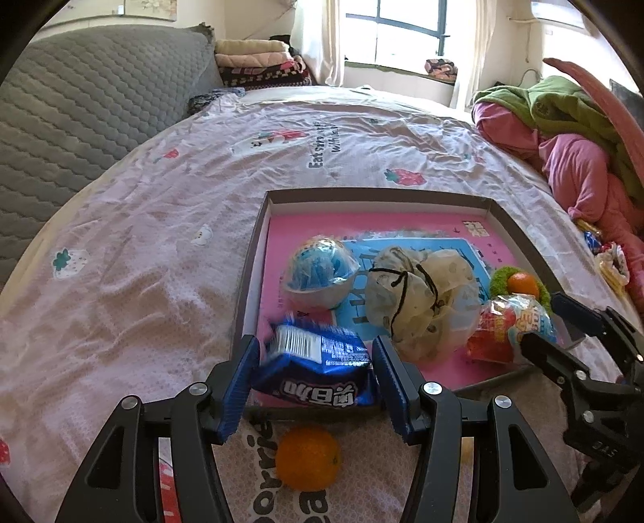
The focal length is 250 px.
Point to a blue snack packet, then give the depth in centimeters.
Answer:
(318,370), 10.0 centimeters

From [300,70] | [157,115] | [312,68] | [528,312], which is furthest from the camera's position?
[312,68]

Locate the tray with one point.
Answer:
[378, 197]

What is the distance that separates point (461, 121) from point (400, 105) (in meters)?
0.367

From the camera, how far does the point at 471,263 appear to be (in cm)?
22.8

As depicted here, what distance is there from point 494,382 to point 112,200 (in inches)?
21.41

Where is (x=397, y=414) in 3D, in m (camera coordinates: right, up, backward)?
(0.027, -0.048, -0.074)

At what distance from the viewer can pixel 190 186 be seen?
1.044 feet

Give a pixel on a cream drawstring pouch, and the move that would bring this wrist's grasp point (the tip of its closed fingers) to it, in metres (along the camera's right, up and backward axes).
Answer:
[419,298], offset (0.064, 0.021, -0.017)

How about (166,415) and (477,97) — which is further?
(477,97)

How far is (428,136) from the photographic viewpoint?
51.1 cm

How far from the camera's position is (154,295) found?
0.191m

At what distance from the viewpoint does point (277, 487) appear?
0.339 feet

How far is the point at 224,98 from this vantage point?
26.69 inches

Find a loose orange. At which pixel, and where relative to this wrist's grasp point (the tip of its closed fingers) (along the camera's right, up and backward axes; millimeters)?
[308, 459], offset (-5, -56, 31)

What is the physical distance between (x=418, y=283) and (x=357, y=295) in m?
0.063

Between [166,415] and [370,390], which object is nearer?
[166,415]

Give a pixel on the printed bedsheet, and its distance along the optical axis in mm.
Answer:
(141, 249), 227 mm

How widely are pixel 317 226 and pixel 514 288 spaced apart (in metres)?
0.209

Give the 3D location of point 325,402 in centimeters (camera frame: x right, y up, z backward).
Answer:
(0.3, -5.6, -10.0)

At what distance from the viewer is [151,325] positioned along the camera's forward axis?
0.576 ft

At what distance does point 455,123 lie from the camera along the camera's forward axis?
65.1cm
